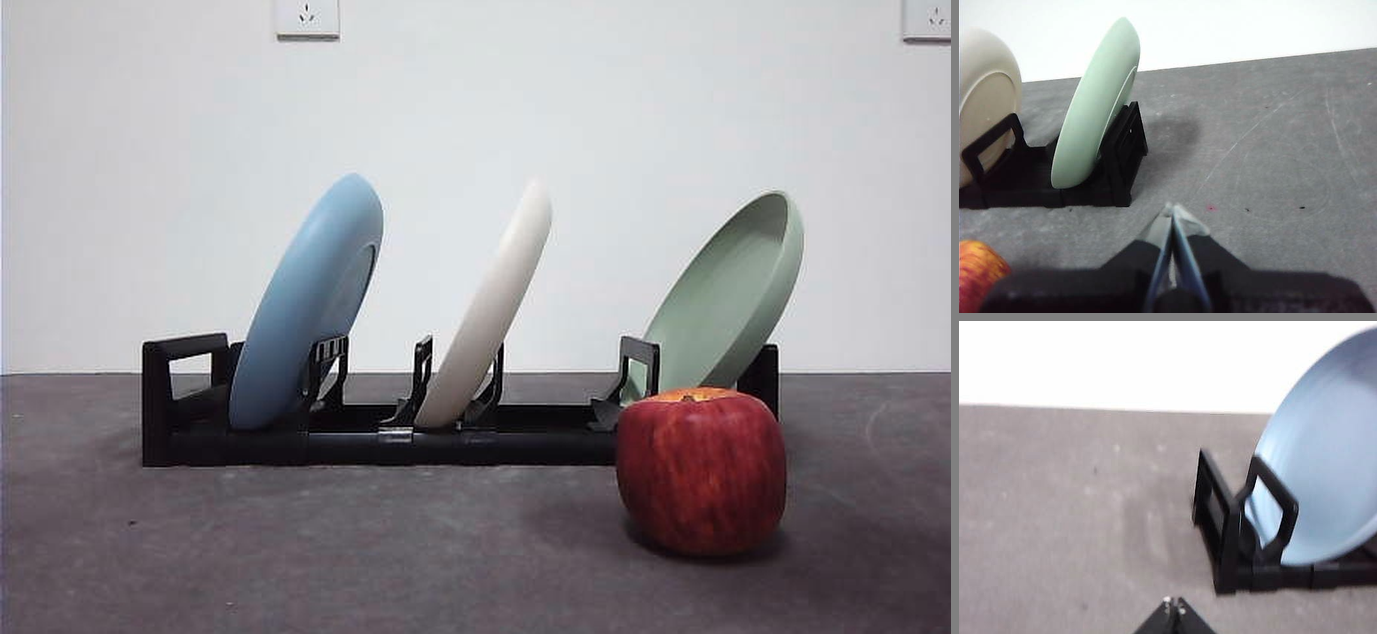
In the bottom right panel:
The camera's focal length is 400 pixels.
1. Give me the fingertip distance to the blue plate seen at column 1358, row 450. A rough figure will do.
0.26 m.
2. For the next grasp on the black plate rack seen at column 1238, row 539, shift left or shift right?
Right.
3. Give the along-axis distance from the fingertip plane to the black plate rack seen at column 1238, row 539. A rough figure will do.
0.17 m.
